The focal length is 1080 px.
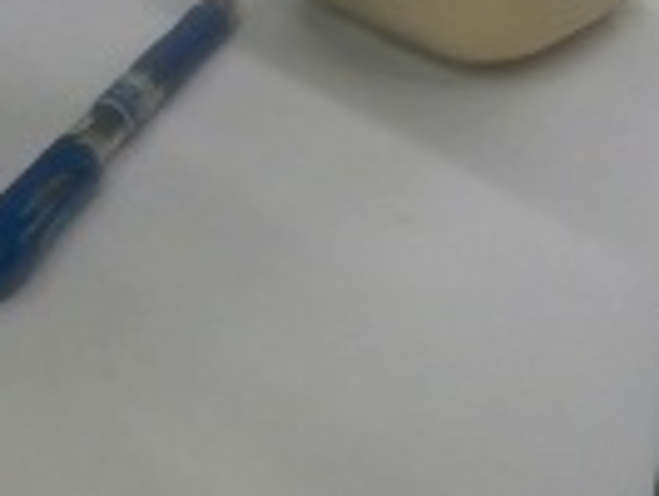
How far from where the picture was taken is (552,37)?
0.288 metres

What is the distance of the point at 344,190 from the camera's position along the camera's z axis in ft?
0.824

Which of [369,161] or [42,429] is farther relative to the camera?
[369,161]

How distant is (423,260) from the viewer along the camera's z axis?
0.765ft

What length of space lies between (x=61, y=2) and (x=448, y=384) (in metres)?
0.179

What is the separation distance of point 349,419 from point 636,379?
0.184 feet

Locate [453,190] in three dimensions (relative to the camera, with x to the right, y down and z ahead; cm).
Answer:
(2.7, -1.3, 25.4)

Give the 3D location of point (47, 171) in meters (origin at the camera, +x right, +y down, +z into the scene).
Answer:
(-0.062, -0.017, 0.232)

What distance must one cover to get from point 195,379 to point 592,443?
72 millimetres

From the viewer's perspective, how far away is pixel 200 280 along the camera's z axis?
224mm

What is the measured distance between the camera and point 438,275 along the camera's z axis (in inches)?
9.04

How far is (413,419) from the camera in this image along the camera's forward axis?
0.650ft

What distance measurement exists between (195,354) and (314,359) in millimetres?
23

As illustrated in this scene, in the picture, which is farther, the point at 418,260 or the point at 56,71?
the point at 56,71

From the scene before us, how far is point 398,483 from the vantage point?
0.612ft

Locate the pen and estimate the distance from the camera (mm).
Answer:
(76, 161), 238 mm

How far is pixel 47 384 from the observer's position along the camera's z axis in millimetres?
198

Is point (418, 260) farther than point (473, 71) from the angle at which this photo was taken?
No
